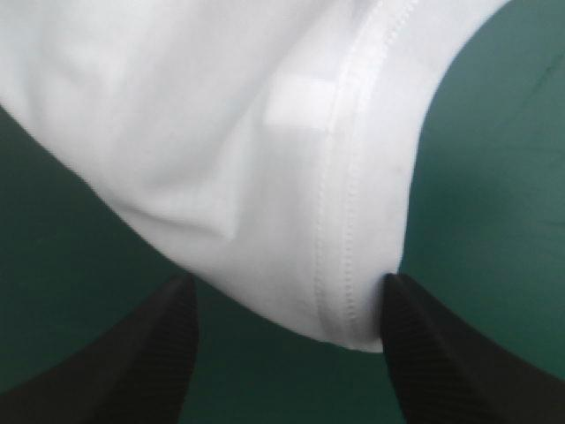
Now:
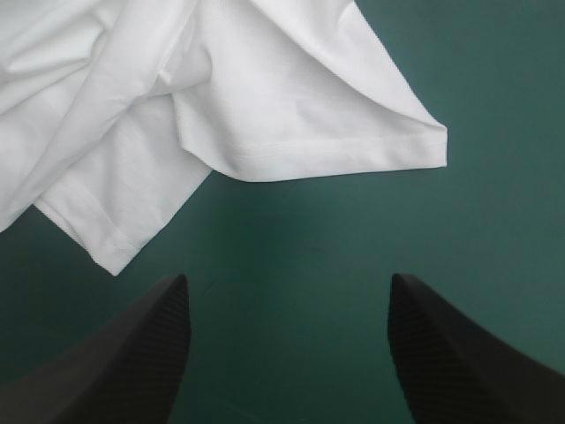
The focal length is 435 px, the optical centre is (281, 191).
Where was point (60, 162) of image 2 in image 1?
[40, 58]
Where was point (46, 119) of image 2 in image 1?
out of view
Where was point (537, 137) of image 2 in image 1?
out of view
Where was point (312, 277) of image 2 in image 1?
[545, 278]
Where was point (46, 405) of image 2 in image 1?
on the gripper
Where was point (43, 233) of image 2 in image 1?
[56, 185]
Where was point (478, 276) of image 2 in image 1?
out of view
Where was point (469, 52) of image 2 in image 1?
out of view
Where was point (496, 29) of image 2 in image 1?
out of view
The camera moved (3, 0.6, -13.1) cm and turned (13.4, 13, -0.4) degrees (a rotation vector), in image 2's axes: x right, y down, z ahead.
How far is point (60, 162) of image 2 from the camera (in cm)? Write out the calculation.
Same point in image 1: (40, 58)
Lens distortion: small
Without the rotation = (40, 58) rotated by (-13.4, -13, 0.4) degrees = (-93, 149)
Disparity in x = -93 - 60 = -153 px
Pixels from centre = -93 - 281 = -374 px
Depth = (focal length * move right - pixels from centre * move ahead) / disparity = (435 * 3 - (-374) * (-13.1)) / (-153) = (1305 - 4899.4) / (-153) = -3594.4 / (-153) = 23.5 cm
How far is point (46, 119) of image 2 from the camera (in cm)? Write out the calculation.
Same point in image 1: out of view, so can't triangulate
Estimated depth ≈ 23.1 cm
